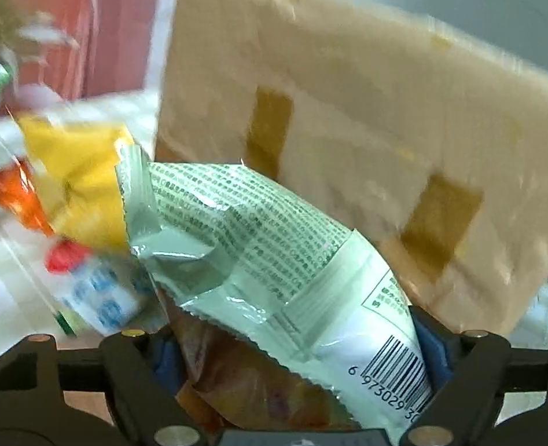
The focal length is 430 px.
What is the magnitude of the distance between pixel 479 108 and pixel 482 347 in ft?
0.40

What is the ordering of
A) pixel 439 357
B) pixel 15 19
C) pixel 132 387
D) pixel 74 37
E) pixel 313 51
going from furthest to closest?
1. pixel 74 37
2. pixel 15 19
3. pixel 313 51
4. pixel 439 357
5. pixel 132 387

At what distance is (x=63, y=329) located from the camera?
10.29 inches

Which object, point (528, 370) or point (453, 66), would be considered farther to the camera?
point (453, 66)

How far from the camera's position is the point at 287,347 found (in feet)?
0.32

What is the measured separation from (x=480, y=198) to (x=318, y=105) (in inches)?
3.81

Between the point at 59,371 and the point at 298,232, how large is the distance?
0.06 metres

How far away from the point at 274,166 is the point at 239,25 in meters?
0.09

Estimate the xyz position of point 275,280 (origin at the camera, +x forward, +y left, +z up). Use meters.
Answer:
(0.101, 0.000, -0.013)

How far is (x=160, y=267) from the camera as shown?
0.10 m

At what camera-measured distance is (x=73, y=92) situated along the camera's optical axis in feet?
2.03

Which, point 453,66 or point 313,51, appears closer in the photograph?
point 453,66

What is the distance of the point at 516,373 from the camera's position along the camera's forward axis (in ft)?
0.25

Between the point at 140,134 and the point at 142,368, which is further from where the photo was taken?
the point at 140,134

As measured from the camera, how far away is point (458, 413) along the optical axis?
6.1 centimetres

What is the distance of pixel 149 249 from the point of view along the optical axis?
0.324 feet

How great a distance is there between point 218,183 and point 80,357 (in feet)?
0.17

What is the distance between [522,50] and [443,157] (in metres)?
1.44

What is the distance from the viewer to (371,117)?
0.20 meters

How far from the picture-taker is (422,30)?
17.3cm

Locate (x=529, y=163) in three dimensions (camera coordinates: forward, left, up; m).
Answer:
(0.162, -0.110, 0.025)

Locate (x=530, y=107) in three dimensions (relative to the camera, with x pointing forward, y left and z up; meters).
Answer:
(0.154, -0.107, 0.048)

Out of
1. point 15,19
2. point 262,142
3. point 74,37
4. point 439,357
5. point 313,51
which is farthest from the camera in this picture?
point 74,37
